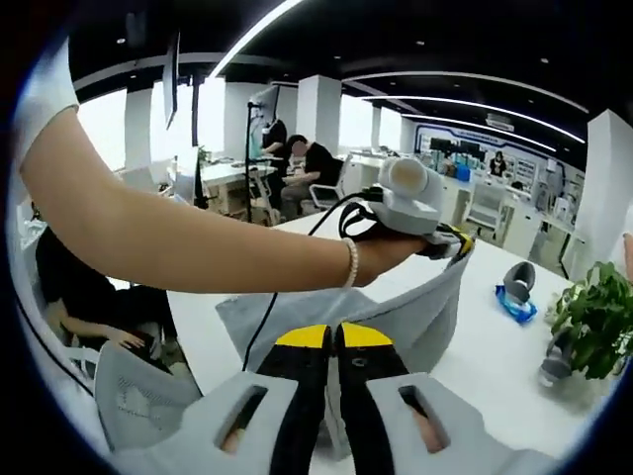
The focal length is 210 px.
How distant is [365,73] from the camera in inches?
147.44

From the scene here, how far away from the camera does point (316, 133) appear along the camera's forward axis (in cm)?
444.6

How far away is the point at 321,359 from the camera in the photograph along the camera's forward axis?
7.4 centimetres

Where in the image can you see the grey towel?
(425, 317)

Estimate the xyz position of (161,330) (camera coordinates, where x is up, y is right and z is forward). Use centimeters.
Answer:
(-41.3, -69.5, 60.2)

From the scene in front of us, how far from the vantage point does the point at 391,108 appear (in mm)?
5919

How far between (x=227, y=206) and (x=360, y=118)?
4.835 meters

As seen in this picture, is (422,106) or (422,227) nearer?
(422,227)

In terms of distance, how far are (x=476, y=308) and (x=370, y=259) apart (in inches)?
19.69

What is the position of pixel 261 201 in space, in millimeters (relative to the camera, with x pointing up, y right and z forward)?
(407, -865, 2666)

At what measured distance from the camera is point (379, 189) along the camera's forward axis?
0.677 feet

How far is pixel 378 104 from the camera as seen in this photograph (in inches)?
225.89

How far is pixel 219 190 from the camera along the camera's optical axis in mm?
2796

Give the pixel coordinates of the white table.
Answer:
(495, 366)

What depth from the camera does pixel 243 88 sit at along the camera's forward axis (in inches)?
156.93

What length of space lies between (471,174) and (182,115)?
568.2cm

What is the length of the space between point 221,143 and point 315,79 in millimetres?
2690

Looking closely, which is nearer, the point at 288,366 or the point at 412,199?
the point at 288,366

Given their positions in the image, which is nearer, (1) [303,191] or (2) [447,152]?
(1) [303,191]
